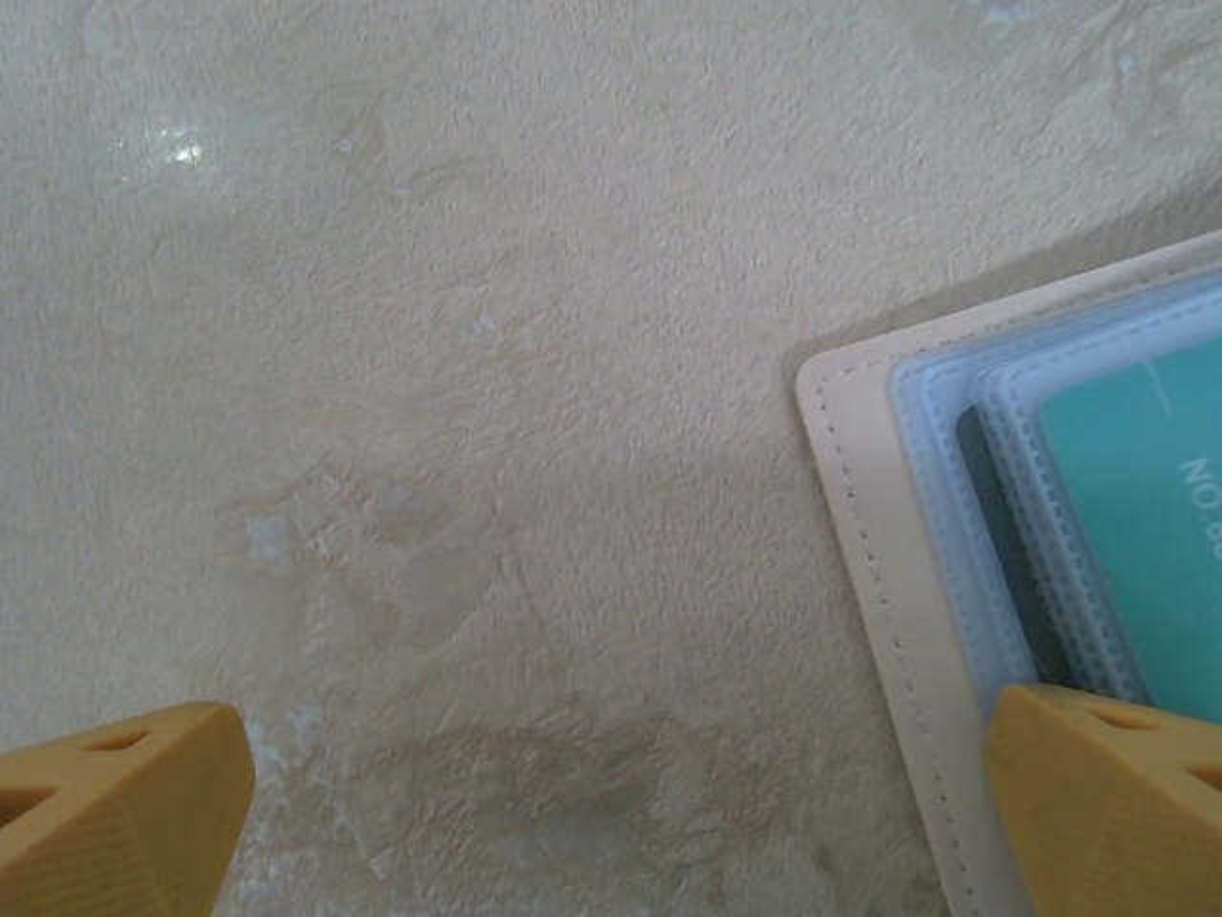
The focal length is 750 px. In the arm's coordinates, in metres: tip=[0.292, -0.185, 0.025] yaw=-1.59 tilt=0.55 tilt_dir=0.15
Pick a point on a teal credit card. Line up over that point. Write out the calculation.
Teal credit card: at (1127, 497)
Spot straight below the gripper: (617, 704)
Gap right in the image: about 0.059 m
Gap up in the image: about 0.029 m
Image right, in the arm's axes = (cos(yaw), sin(yaw)) = (cos(-1.59), sin(-1.59)) = (-0.019, -1.000)
Image up, in the arm's axes = (-sin(yaw), cos(yaw)) = (1.000, -0.019)
Move = gap right * image right + gap up * image up = 0.059 * (-0.019, -1.000) + 0.029 * (1.000, -0.019) = (0.028, -0.060) m
Target = tip + move = (0.292, -0.185) + (0.028, -0.060) = (0.320, -0.245) m
Length of the move = sqrt(0.028^2 + (-0.060)^2) = 0.066 m
Already lined up (within 0.02 m)? 0.066 >= 0.02, so no
